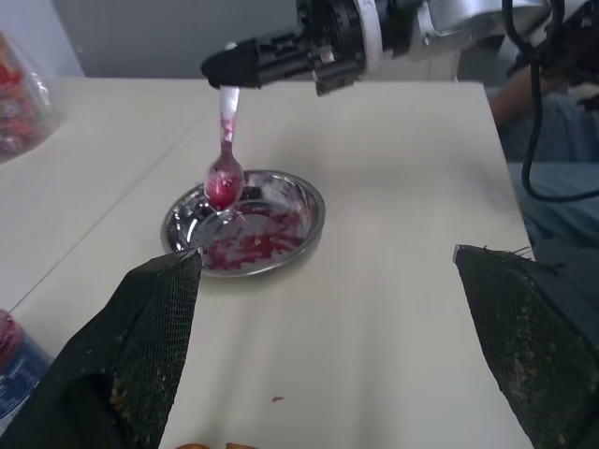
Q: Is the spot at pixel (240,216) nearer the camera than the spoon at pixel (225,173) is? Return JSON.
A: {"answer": false}
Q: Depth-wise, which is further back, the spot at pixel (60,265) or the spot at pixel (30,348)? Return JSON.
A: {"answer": "spot at pixel (60,265)"}
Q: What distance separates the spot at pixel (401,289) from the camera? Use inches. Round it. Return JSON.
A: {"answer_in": 11}
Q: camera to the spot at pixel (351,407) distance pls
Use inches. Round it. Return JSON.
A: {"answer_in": 8}
